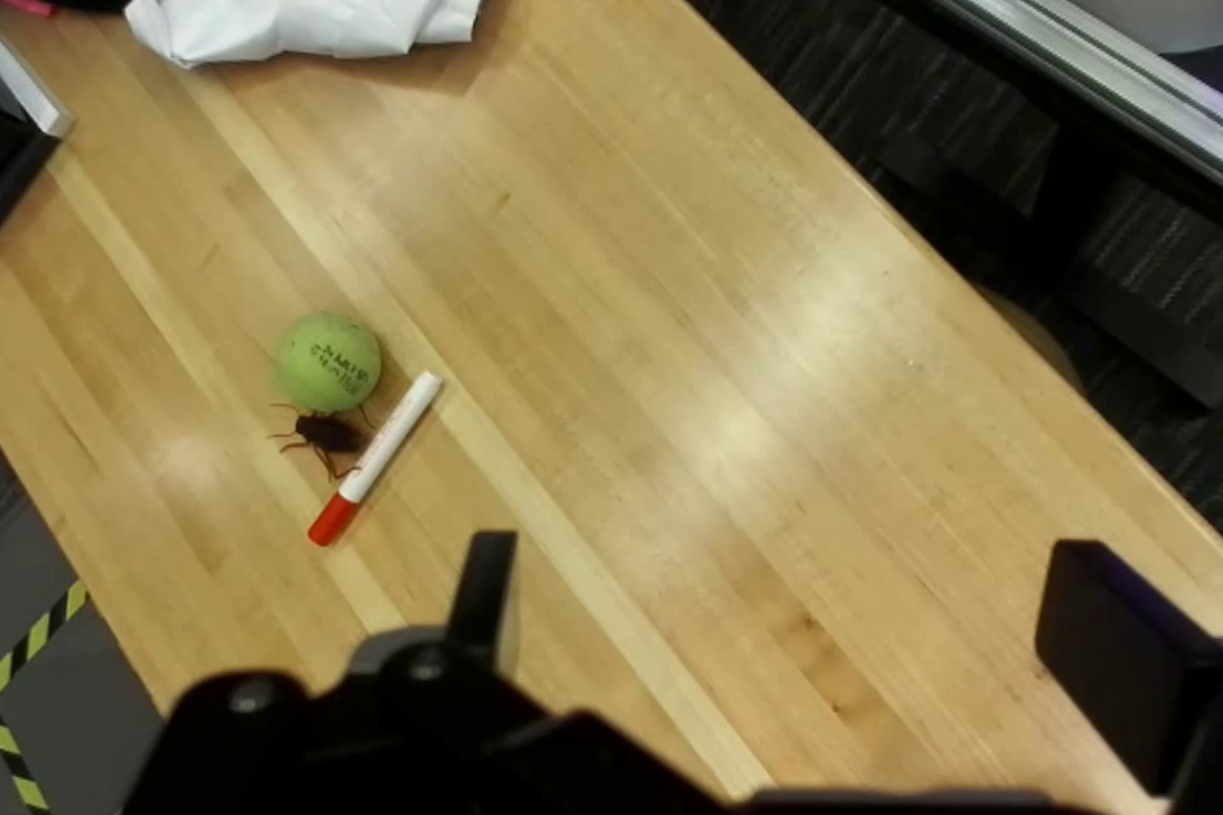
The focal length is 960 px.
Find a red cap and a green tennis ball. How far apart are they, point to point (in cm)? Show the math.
Red cap: pixel (334, 517), depth ≈ 62.1 cm
Green tennis ball: pixel (329, 363), depth ≈ 57.8 cm
Gap across the image ≈ 9.6 cm
Depth gap = 62.1 − 57.8 = 4.3 cm
Distance = √(gap across the image² + depth gap²) = √(9.6² + 4.3²) = 10.5 cm
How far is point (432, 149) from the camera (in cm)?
62.7
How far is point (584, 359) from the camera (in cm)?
58.8
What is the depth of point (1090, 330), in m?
1.374
